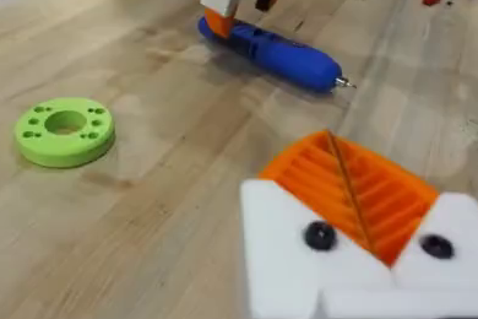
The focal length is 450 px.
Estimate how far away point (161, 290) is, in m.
0.316
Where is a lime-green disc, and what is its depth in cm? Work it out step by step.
Pixel: (65, 130)
Endpoints: (14, 133), (114, 133)
Apparent size = 114 − 14 = 100 px
True size ≈ 9.0 cm
Distance = focal length × true size / apparent size = 450 × 9.0 / 100 = 40.5 cm
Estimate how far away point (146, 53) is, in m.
0.581
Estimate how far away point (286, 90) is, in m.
0.536
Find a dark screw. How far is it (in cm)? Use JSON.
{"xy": [320, 232], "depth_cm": 13.4}
